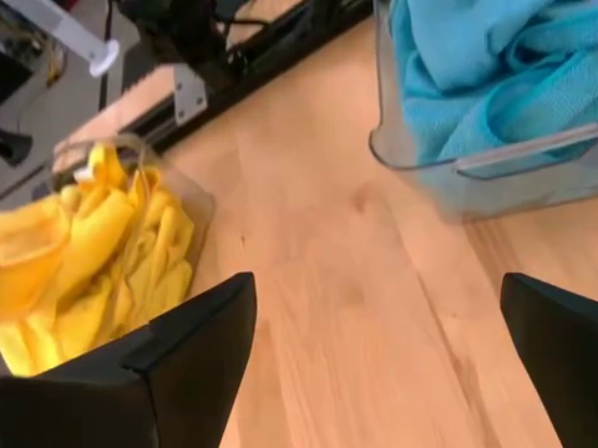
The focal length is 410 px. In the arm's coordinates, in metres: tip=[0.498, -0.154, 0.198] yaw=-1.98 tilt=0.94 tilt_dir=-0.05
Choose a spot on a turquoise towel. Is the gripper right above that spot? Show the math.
Turquoise towel: at (520, 69)
Going straight down, the gripper lands at: (490, 385)
Offset right in the image ≈ 0.058 m
Offset up in the image ≈ 0.150 m
Image right, in the arm's axes = (cos(yaw), sin(yaw)) = (cos(-1.98), sin(-1.98)) = (-0.398, -0.917)
Image up, in the arm's axes = (-sin(yaw), cos(yaw)) = (0.917, -0.398)
Move = offset right * image right + offset up * image up = 0.058 * (-0.398, -0.917) + 0.150 * (0.917, -0.398) = (0.114, -0.113) m
New position = tip + move = (0.498, -0.154) + (0.114, -0.113) = (0.612, -0.267) m
Length of the move = sqrt(0.114^2 + (-0.113)^2) = 0.161 m
Lined up (within 0.02 m)? 0.161 >= 0.02, so no
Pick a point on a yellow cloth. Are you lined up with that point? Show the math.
Yellow cloth: at (69, 269)
Going straight down, the gripper lands at: (490, 385)
Offset right in the image ≈ -0.309 m
Offset up in the image ≈ 0.097 m
Image right, in the arm's axes = (cos(yaw), sin(yaw)) = (cos(-1.98), sin(-1.98)) = (-0.398, -0.917)
Image up, in the arm's axes = (-sin(yaw), cos(yaw)) = (0.917, -0.398)
Move = offset right * image right + offset up * image up = -0.309 * (-0.398, -0.917) + 0.097 * (0.917, -0.398) = (0.212, 0.245) m
New position = tip + move = (0.498, -0.154) + (0.212, 0.245) = (0.710, 0.091) m
Length of the move = sqrt(0.212^2 + 0.245^2) = 0.324 m
Lined up (within 0.02 m)? 0.324 >= 0.02, so no
